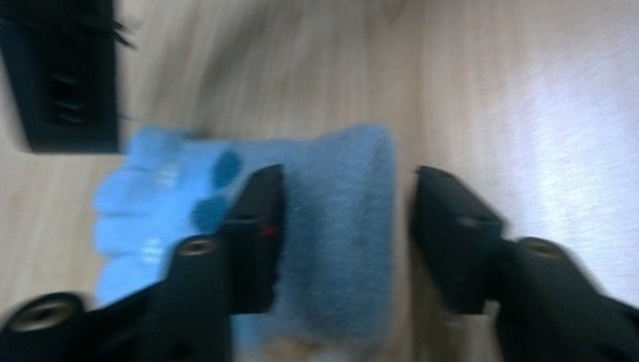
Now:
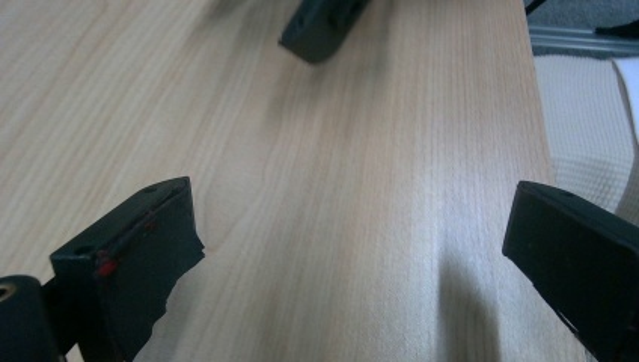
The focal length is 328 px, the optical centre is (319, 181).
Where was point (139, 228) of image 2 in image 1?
on the gripper
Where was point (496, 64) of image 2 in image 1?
out of view
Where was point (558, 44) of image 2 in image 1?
out of view
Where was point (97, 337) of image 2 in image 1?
on the gripper
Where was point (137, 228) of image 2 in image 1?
on the gripper
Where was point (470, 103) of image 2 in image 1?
out of view
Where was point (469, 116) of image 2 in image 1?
out of view
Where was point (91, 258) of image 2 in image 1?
on the gripper
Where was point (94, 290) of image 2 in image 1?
on the gripper
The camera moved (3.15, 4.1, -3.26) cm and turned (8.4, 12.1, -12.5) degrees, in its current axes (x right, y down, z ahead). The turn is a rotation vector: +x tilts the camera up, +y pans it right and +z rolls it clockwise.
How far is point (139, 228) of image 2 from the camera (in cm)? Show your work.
In image 1: it moves with the camera, so can't triangulate
Depth by eye ≈ 6.6 cm
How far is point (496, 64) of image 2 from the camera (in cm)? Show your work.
In image 1: out of view, so can't triangulate
Depth by eye ≈ 16.1 cm
